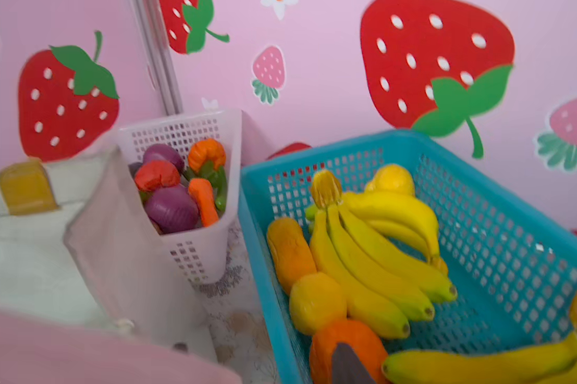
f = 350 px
### Moving the gripper left: does that take it toward the yellow fruit at (317, 302)? True or false?
false

### Say the robot moves its gripper 20 centimeters forward in the direction it's pointing. Would the fingertips end up past where they'd be level with the yellow fruit at (317, 302)? True or false?
true

